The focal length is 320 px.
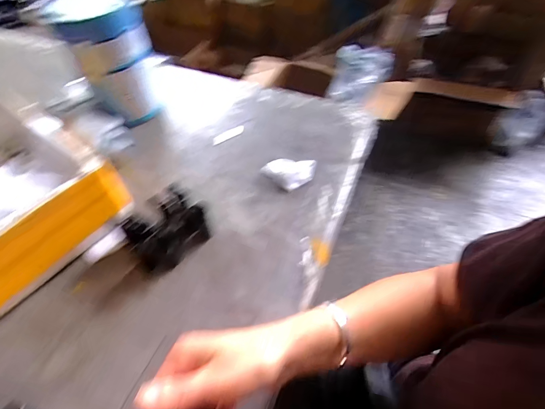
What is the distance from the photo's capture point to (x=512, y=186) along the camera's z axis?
1447 millimetres

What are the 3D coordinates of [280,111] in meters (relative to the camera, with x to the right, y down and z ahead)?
(0.015, -0.170, 0.591)

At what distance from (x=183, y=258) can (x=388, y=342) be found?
0.26 meters

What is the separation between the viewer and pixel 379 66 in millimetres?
1339

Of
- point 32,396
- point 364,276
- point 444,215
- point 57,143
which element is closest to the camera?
point 32,396

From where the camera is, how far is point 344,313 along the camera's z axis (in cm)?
30.6

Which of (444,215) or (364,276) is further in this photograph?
(444,215)

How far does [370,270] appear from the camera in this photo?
125.5 cm

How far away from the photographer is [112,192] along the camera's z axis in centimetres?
42.3

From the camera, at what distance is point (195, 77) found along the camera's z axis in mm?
735

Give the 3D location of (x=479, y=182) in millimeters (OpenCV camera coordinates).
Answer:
(938, -100, 1455)

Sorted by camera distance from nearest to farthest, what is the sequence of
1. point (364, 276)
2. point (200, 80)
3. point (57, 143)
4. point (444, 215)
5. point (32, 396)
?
1. point (32, 396)
2. point (57, 143)
3. point (200, 80)
4. point (364, 276)
5. point (444, 215)

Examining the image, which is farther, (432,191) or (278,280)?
(432,191)

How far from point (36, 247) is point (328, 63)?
1632 mm

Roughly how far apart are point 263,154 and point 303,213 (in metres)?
0.14

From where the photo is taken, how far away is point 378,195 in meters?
1.49

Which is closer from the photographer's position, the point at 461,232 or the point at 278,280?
the point at 278,280

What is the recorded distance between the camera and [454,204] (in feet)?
4.63

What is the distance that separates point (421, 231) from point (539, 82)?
1.01m

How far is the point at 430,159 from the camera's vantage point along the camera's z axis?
150.9cm

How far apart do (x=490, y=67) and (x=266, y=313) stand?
65.21 inches

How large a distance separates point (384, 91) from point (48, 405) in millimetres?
1472

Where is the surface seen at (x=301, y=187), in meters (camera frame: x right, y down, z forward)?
(0.044, -0.026, 0.489)
